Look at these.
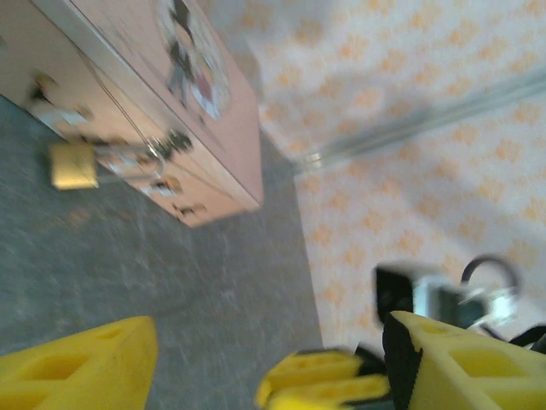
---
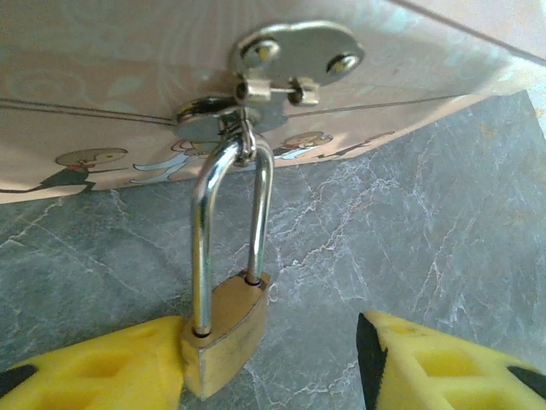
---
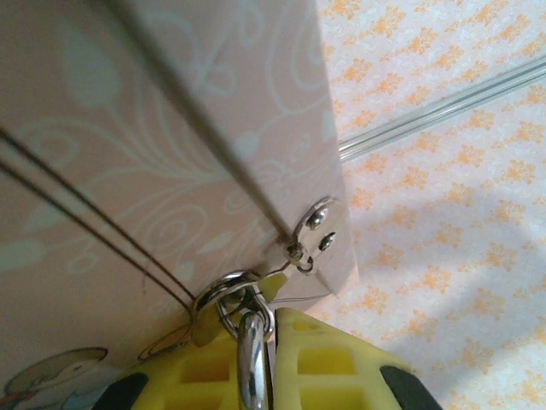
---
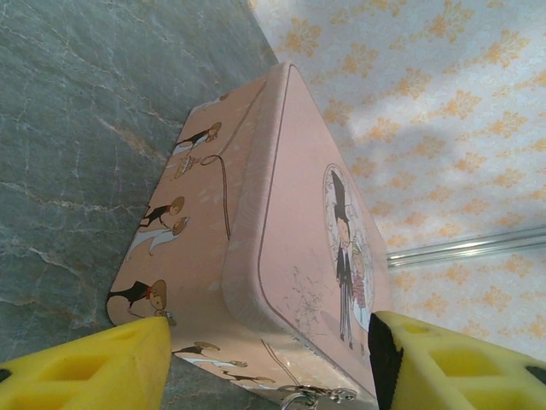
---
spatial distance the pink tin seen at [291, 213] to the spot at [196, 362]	4.1 inches
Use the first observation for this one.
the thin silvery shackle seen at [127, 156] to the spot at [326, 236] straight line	24.3 inches
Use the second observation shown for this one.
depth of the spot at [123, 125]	2.3 inches
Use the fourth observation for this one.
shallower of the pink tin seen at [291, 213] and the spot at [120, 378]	the spot at [120, 378]
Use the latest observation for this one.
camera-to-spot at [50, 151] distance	6.0 inches
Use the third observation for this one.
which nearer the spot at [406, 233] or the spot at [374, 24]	the spot at [374, 24]
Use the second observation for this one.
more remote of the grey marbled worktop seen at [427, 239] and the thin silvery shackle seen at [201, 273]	the grey marbled worktop
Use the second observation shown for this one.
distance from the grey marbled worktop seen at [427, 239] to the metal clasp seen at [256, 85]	7.1 inches
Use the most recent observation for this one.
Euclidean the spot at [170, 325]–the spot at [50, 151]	4.4 inches
